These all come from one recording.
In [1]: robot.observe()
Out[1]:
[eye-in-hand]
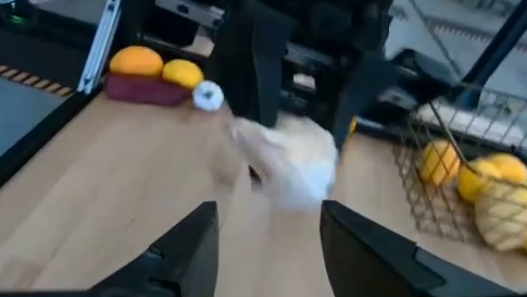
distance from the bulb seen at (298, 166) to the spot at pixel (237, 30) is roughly 7.5 cm
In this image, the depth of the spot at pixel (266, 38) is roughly 17.5 cm.
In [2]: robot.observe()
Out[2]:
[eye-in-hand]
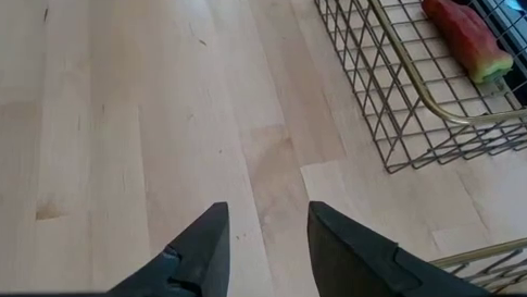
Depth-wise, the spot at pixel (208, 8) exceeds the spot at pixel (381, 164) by 8.3 cm.
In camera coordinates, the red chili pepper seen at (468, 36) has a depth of 38.0 cm.
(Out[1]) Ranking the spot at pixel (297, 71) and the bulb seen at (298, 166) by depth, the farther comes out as the spot at pixel (297, 71).
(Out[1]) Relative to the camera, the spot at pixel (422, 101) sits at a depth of 23.3 cm.
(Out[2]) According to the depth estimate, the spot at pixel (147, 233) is 28.5 cm from the camera.
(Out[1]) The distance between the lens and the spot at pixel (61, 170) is 38.2 cm.
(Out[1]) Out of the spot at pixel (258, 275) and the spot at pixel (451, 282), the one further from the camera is the spot at pixel (258, 275).
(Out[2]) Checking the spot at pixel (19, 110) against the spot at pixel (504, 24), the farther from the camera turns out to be the spot at pixel (504, 24).
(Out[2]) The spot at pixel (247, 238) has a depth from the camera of 29.1 cm.
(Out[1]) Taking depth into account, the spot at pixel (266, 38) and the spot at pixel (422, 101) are 11.7 cm apart.
